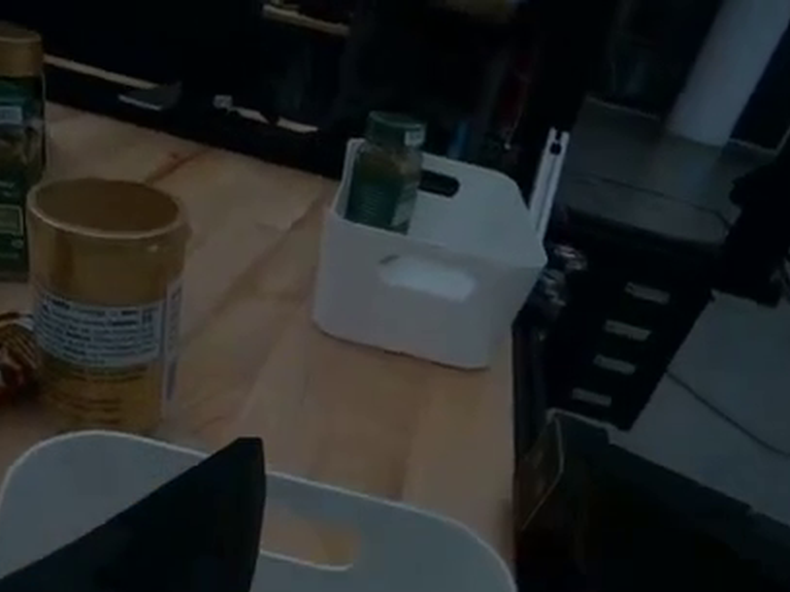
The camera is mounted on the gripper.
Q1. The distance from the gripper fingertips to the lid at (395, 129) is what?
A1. 39.3 cm.

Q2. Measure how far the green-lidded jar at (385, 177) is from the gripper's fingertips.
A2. 39.6 cm.

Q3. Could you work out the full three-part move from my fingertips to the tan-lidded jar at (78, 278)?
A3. Left: 11.2 cm, then up: 0.4 cm, then forward: 12.6 cm.

